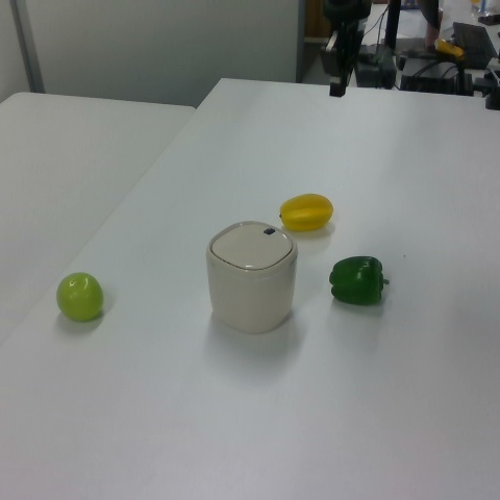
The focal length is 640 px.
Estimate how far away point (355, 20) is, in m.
0.959
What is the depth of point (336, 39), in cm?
97.4
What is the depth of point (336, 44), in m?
0.989
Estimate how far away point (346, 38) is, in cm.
98.8
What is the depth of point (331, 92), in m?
1.046
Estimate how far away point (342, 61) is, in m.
1.010
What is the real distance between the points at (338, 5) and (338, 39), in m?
0.048
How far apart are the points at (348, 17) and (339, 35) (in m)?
0.029
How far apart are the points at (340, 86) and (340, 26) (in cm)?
10.6
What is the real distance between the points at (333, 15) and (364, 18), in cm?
4.6
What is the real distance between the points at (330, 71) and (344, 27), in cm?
7.0
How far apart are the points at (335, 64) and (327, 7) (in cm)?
8.4
